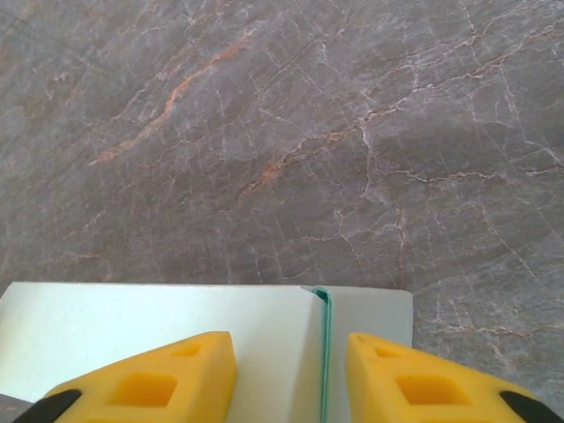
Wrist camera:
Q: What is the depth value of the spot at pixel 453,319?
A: Approx. 17 centimeters.
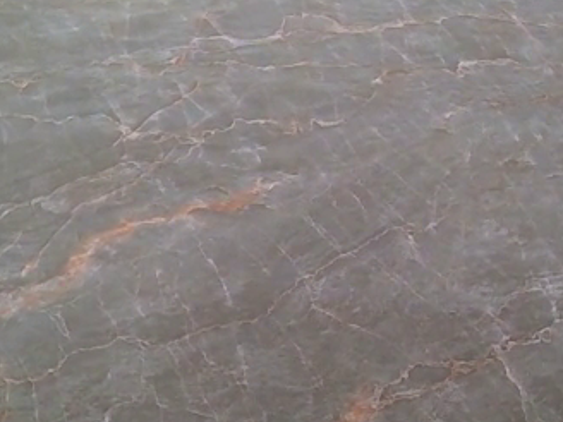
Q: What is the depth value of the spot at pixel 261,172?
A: Approx. 29 centimeters.
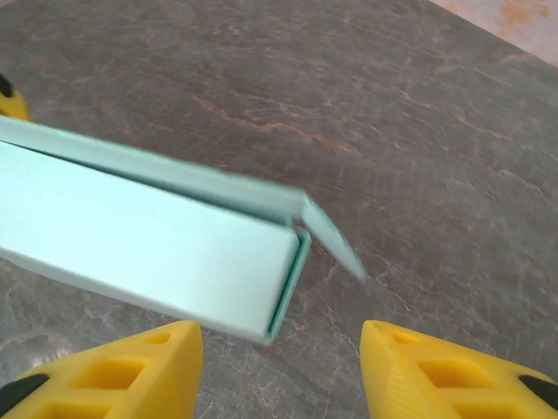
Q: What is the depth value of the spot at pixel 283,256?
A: Approx. 13 centimeters.
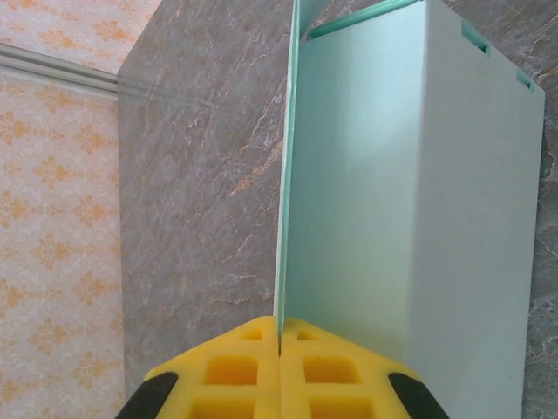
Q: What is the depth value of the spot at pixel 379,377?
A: Approx. 6 centimeters.
